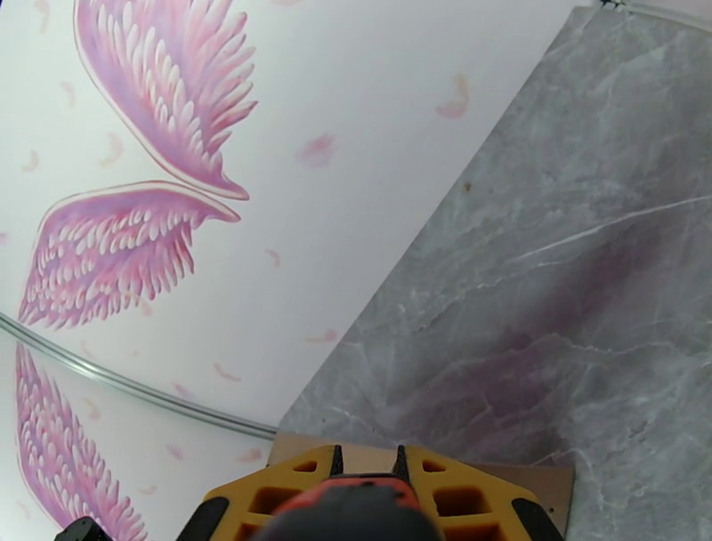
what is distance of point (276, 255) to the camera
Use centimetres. About 60.7 centimetres from the camera.
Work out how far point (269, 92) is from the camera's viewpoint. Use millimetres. It's 448 millimetres away.
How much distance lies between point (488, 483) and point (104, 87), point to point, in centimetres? About 62.8 centimetres.
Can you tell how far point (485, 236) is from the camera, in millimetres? Depth: 435 millimetres.
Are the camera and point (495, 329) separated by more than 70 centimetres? no
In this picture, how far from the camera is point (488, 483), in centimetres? 6.7 centimetres or so.
